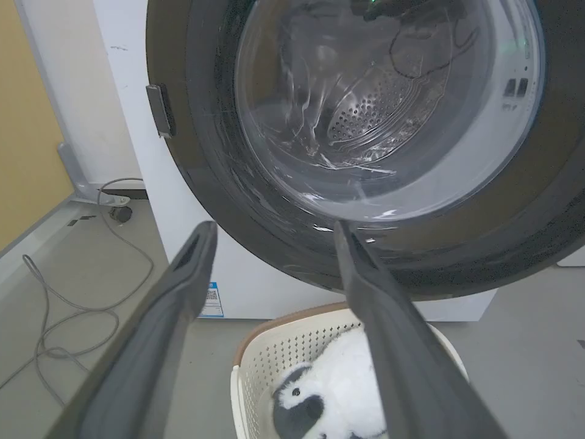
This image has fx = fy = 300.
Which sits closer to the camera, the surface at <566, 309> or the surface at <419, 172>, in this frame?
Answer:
The nearer one is the surface at <419, 172>.
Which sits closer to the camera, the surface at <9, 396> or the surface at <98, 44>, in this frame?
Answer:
The nearer one is the surface at <9, 396>.
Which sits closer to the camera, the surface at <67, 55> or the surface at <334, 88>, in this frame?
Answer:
The nearer one is the surface at <334, 88>.
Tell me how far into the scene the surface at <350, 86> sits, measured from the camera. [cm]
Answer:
39.5 cm.
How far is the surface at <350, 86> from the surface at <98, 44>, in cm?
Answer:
Close to 79.3 cm.
